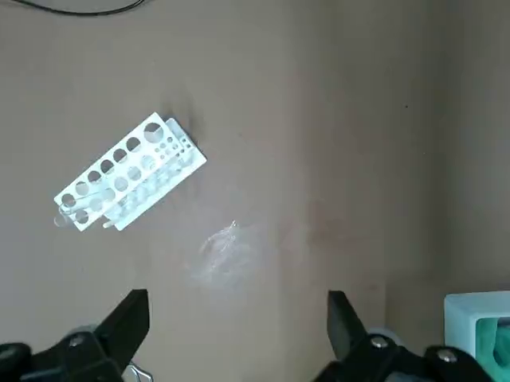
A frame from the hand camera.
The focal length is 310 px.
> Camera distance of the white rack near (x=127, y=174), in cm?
48.4
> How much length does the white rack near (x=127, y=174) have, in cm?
24.0
